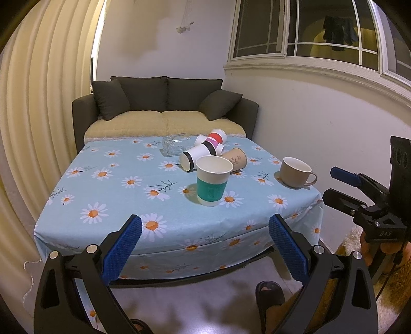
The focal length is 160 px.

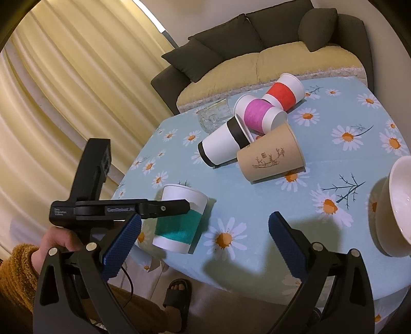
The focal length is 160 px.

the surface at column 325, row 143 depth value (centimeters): 19.9
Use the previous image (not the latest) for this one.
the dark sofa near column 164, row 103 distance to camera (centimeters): 134.2
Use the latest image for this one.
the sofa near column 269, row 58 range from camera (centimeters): 65.3
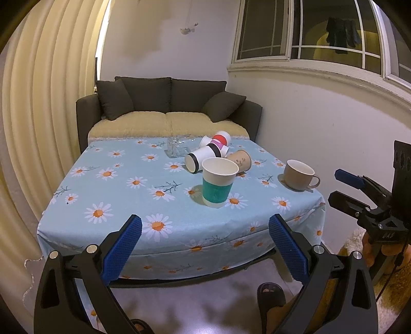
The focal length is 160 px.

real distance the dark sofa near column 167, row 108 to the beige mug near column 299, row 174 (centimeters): 130.0
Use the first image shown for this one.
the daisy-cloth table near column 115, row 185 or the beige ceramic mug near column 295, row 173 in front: daisy-cloth table
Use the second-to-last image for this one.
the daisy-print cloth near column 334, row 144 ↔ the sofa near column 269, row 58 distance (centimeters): 75.3
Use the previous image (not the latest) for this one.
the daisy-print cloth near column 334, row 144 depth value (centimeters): 18.8
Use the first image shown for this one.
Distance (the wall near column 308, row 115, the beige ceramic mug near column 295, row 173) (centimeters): 53.4
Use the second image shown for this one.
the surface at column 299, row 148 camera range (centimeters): 16.5
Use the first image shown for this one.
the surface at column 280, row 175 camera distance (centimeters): 46.4
